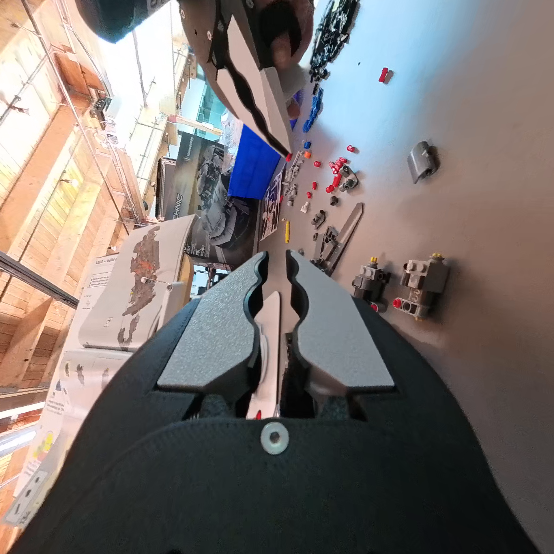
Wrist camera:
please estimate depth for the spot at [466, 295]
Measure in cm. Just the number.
12.0
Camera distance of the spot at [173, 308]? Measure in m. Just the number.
0.355
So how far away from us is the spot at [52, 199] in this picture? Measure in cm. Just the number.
385.3
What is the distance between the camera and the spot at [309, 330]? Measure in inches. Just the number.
3.1
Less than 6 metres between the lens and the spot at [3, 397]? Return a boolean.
true
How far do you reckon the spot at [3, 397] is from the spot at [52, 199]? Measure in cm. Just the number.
295.9
